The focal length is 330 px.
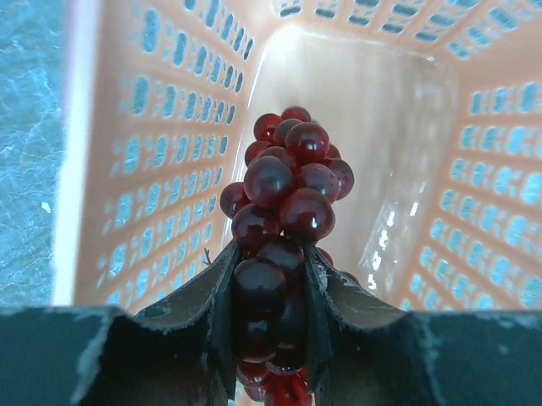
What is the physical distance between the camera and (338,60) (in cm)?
23.3

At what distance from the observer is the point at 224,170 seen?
0.241m

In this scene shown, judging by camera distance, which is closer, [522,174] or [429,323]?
[429,323]

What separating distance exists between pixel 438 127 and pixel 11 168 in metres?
0.354

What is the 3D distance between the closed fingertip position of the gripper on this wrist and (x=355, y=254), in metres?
0.137

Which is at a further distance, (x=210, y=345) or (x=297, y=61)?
(x=297, y=61)

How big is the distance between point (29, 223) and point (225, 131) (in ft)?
0.697

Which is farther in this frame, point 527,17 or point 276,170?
point 527,17

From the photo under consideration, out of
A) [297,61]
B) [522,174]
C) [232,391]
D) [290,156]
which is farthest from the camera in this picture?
[297,61]

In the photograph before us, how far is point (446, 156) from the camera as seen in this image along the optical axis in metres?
0.240

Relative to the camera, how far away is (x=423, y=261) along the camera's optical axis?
0.815 feet

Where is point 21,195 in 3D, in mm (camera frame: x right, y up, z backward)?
(-225, 6, -289)

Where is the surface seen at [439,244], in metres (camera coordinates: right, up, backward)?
(0.115, -0.030, -0.231)

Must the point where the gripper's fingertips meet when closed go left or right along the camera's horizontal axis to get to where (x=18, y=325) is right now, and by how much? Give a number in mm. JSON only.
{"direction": "left", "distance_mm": 23}

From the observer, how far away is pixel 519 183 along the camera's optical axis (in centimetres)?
16.9

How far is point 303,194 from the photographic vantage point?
119mm

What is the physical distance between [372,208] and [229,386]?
18.7cm

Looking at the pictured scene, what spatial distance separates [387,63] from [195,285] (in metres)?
0.210

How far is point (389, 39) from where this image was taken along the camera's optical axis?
0.717 ft

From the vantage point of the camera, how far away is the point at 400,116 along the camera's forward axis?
0.789 feet

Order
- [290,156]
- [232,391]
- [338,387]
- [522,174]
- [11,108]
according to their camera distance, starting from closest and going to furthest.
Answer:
[338,387] < [232,391] < [290,156] < [522,174] < [11,108]

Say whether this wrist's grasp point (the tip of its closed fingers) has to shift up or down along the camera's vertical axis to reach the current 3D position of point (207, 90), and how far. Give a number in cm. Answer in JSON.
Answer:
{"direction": "up", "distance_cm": 7.9}

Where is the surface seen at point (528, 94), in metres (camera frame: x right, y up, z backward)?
(0.132, 0.057, -0.171)

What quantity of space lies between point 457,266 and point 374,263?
73 millimetres

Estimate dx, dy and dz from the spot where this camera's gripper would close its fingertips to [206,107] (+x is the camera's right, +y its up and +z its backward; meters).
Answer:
(-0.036, 0.071, -0.032)

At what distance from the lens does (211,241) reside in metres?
0.250
